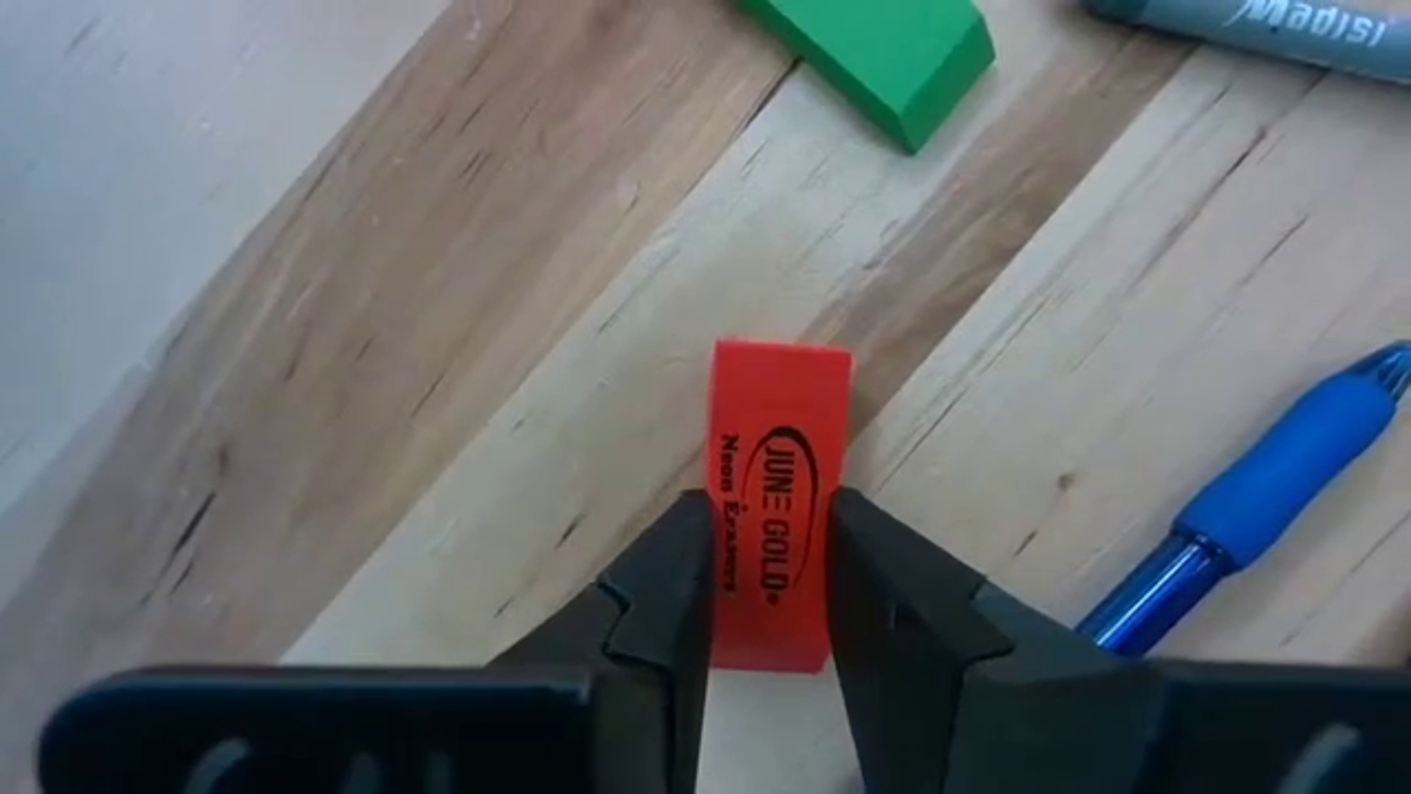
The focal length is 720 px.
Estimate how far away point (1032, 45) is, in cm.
9.9
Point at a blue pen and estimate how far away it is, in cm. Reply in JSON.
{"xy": [1257, 497], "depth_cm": 9.9}
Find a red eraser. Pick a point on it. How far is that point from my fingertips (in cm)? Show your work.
Where the fingertips would meet: pixel (776, 528), depth ≈ 11.0 cm
Red eraser: pixel (777, 442), depth ≈ 9.6 cm
Ahead = object depth − fingertip depth = 9.6 − 11.0 = -1.4 cm
Right of the fingertips ≈ -0.1 cm
Down from the fingertips ≈ -1.4 cm
Total distance = √(ahead² + right² + down²) = √((-1.4)² + (-0.1)² + (-1.4)²) = 2.0 cm
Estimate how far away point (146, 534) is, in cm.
9.9
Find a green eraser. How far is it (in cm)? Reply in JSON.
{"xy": [885, 51], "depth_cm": 9.4}
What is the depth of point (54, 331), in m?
0.096
